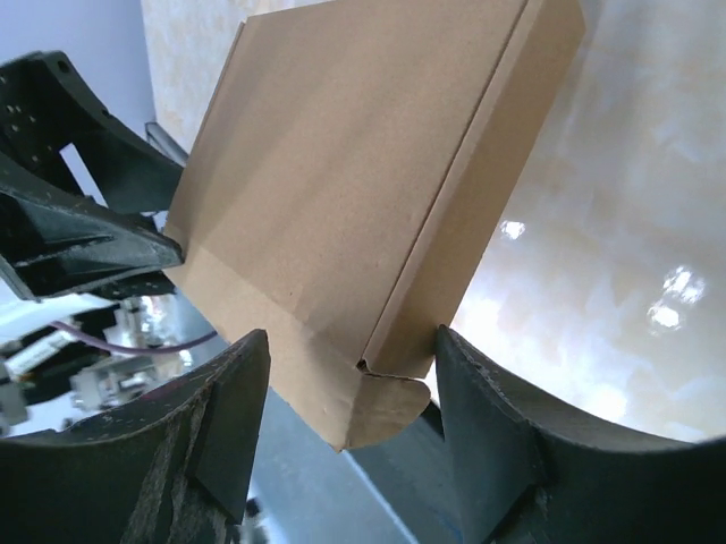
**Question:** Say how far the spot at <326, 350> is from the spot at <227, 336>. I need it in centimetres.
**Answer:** approx. 6.7 centimetres

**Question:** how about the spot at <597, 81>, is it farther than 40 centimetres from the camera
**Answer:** no

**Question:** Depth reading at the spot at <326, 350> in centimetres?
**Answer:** approx. 14.9 centimetres

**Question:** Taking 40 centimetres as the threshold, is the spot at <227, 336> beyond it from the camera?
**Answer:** no

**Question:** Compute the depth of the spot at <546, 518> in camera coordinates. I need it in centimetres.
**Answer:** approx. 6.4 centimetres

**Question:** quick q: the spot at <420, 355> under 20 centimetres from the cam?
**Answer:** yes

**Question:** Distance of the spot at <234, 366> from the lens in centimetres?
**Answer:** approx. 10.5 centimetres

